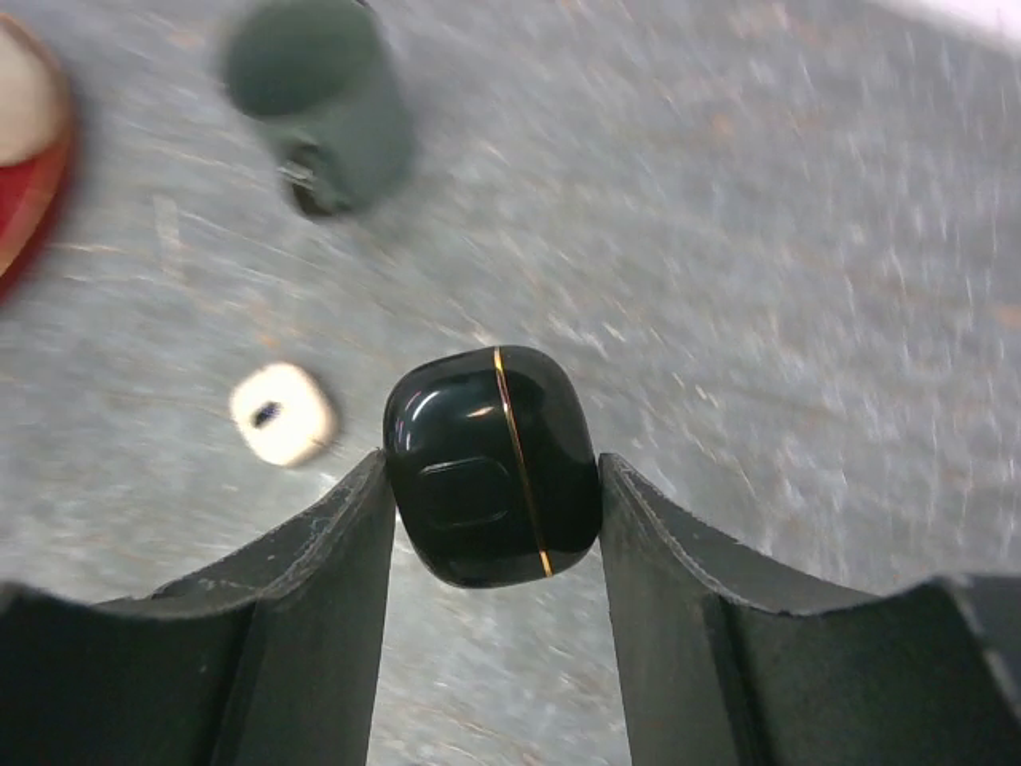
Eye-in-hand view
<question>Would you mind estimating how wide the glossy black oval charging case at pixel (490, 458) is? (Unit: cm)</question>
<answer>The glossy black oval charging case at pixel (490, 458) is roughly 4.3cm across.</answer>
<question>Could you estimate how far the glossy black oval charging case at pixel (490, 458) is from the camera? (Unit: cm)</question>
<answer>The glossy black oval charging case at pixel (490, 458) lies at roughly 12.7cm from the camera.</answer>
